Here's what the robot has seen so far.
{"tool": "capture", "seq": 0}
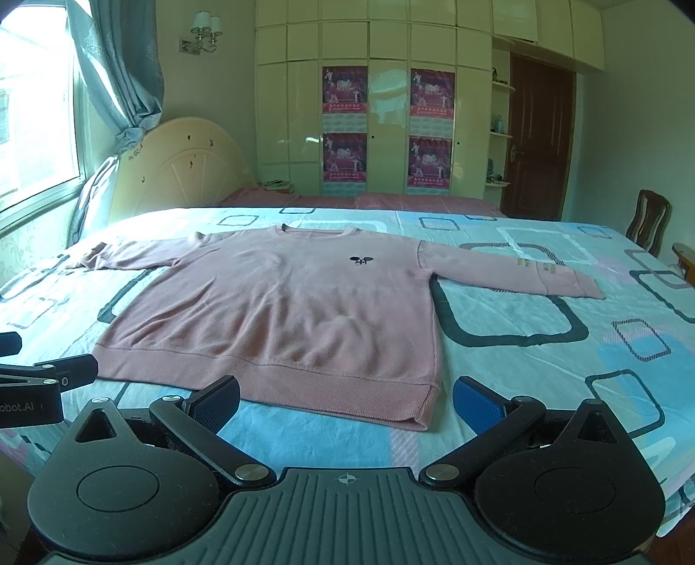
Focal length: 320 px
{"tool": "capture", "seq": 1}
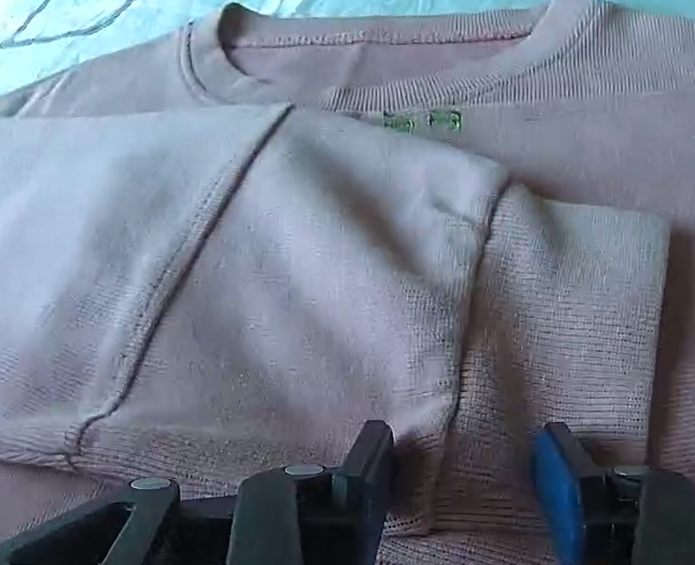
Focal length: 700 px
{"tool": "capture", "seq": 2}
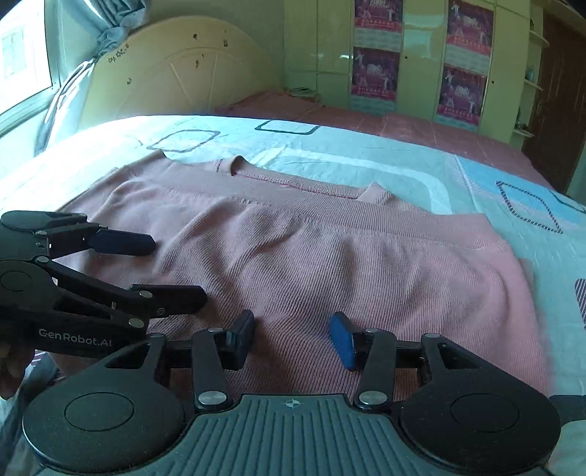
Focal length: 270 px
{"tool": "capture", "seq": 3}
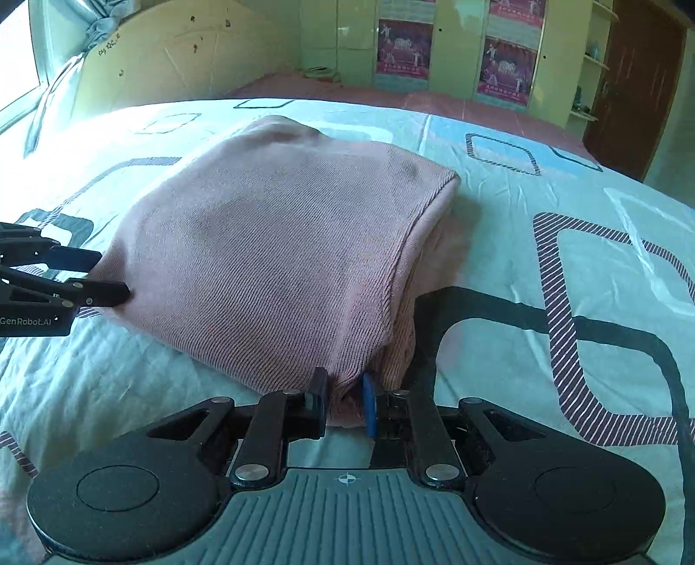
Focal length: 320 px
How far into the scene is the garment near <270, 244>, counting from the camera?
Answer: 0.197 m.
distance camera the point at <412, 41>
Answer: 1.723 m.
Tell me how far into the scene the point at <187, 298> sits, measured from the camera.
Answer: 0.175 m.
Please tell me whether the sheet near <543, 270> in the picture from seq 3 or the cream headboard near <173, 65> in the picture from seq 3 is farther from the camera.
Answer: The cream headboard.
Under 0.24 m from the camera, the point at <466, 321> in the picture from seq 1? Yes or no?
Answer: Yes.
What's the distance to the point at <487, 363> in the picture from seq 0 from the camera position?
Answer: 0.373 m.
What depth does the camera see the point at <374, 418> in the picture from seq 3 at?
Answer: 0.098 m.
